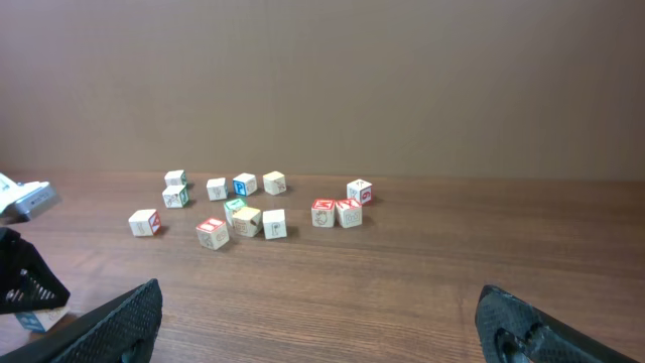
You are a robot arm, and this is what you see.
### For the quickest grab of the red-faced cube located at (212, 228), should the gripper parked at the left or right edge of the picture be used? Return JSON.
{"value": "left"}

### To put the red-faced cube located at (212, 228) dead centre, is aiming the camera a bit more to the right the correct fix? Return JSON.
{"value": "no"}

